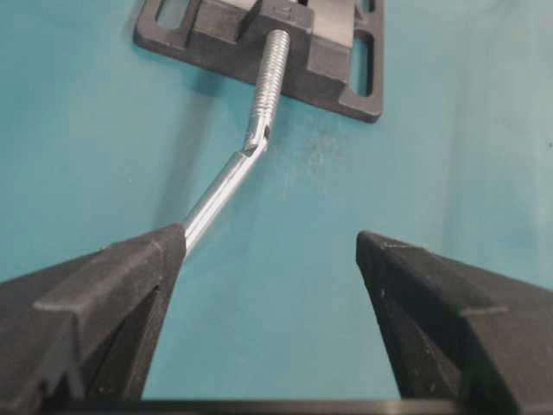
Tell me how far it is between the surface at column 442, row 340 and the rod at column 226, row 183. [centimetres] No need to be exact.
17 cm
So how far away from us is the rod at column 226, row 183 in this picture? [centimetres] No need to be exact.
26 cm
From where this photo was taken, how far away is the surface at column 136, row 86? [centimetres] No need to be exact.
32 cm
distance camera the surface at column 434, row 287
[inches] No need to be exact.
4 in
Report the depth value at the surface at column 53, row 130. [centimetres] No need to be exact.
29 cm
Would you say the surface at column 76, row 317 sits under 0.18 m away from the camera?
yep
